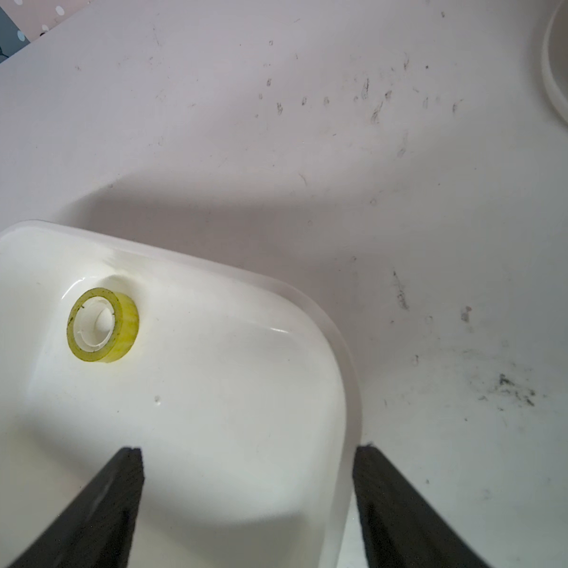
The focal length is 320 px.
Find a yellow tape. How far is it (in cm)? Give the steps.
Pixel: (119, 344)
Endpoints: (68, 317), (136, 336)
Size in pixels = √((136 - 68)² + (336 - 317)²) = 71 px
Real size ≈ 5.2 cm
Depth = focal length × real size / size in pixels = 320 × 5.2 / 71 = 23.4 cm
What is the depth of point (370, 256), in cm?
19.2
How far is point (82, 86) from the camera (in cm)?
31.4
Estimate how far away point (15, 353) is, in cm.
24.0
